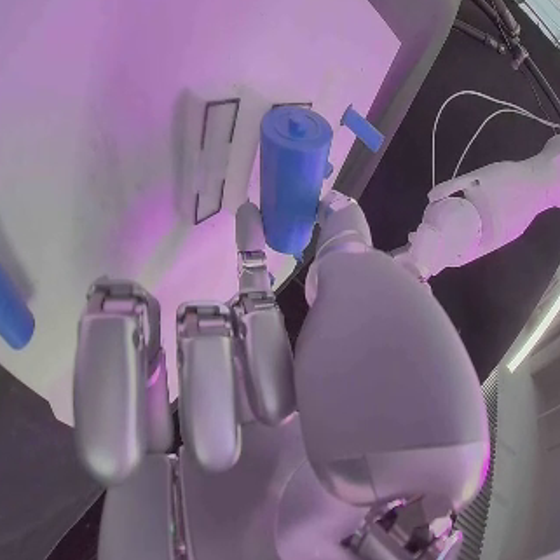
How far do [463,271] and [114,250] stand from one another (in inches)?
42.30

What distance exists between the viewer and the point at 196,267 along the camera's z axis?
0.177 meters

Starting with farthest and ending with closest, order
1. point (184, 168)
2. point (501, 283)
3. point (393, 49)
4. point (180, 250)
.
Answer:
point (501, 283) → point (393, 49) → point (180, 250) → point (184, 168)

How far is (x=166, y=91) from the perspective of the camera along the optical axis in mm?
76

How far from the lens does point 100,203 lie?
8.0cm

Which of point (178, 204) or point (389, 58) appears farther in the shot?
point (389, 58)

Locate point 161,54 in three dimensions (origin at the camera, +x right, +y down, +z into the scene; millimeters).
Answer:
(-44, -63, 64)

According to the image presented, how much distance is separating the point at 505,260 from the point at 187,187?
1.093 meters

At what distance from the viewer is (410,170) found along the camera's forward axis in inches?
24.84

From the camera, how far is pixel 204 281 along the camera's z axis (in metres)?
0.203

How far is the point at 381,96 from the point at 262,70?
0.913ft

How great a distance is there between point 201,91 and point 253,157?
1.81 inches

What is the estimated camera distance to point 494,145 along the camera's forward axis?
17.85 inches

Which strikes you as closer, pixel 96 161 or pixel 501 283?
pixel 96 161

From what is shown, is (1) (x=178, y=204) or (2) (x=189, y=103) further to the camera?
(1) (x=178, y=204)

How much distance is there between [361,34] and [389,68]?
14.2 cm

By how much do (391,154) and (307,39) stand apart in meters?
0.657

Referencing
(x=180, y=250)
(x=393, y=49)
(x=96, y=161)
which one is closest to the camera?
(x=96, y=161)

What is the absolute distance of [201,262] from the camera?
18.0 cm

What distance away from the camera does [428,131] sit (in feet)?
1.823

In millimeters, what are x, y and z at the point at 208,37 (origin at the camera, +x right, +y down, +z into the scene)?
(-30, -76, 73)

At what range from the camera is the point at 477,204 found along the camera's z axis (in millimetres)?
272

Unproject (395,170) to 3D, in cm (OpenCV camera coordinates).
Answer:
(35.9, -27.9, 65.9)
